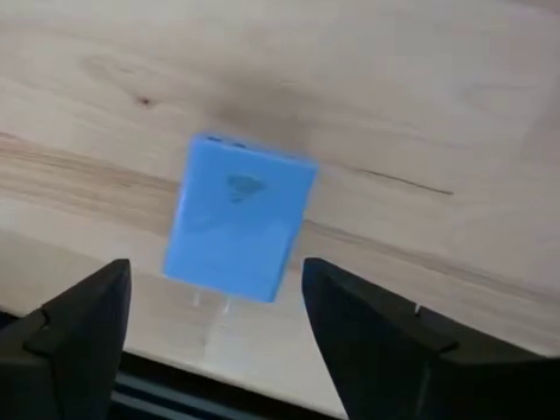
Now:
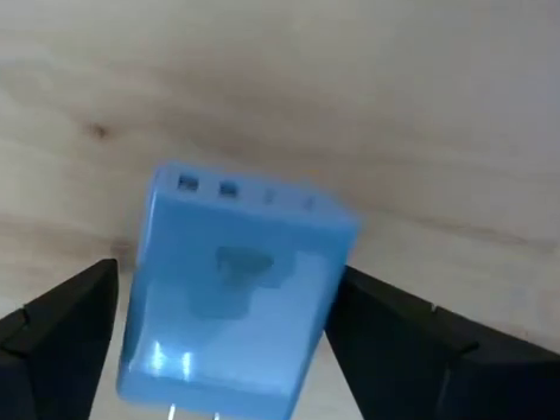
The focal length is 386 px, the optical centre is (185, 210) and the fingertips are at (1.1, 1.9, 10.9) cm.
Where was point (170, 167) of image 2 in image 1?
[197, 130]
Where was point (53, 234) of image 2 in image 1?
[113, 170]
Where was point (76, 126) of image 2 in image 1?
[130, 98]
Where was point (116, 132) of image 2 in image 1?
[155, 103]
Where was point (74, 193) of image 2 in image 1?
[126, 142]
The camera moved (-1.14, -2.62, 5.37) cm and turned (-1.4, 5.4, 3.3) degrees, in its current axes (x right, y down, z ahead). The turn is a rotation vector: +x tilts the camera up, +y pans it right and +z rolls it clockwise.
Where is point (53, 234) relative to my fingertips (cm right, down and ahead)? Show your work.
In image 1: (113, 170)
Lens distortion: small
Without the rotation = (113, 170) rotated by (1.4, -5.4, -3.3) degrees = (72, 165)
Parallax in y = 165 - 234 = -69 px
Pixels from centre = 165 - 210 = -45 px
Depth = (focal length * move down - pixels from centre * move ahead) / parallax = (386 * (-2.62) - (-45) * 5.37) / (-69) = (-1011.32 - (-241.65)) / (-69) = -769.67 / (-69) = 11.2 cm
Right of the camera = (x - centre x) * depth / focal length = (53 - 185) * 11.2 / 386 = -3.8 cm
Down from the camera = (y - centre y) * depth / focal length = (234 - 210) * 11.2 / 386 = 0.7 cm
From the fingertips = (right, down, depth) - fingertips = (-3.8, 0.7, 11.2) - (1.1, 1.9, 10.9) = (-4.9, -1.2, 0.3) cm
Between the fingers? maybe
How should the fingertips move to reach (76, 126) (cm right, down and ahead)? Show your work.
In image 1: (130, 98)
Lens distortion: small
Without the rotation = (130, 98) rotated by (1.4, -5.4, -3.3) degrees = (85, 90)
Parallax in y = 90 - 126 = -36 px
Pixels from centre = 90 - 210 = -120 px
Depth = (focal length * move down - pixels from centre * move ahead) / parallax = (386 * (-2.62) - (-120) * 5.37) / (-36) = (-1011.32 - (-644.4)) / (-36) = -366.92 / (-36) = 10.2 cm
Right of the camera = (x - centre x) * depth / focal length = (76 - 185) * 10.2 / 386 = -2.9 cm
Down from the camera = (y - centre y) * depth / focal length = (126 - 210) * 10.2 / 386 = -2.2 cm
From the fingertips = (right, down, depth) - fingertips = (-2.9, -2.2, 10.2) - (1.1, 1.9, 10.9) = (-4.0, -4.1, -0.7) cm
Between the fingers? no
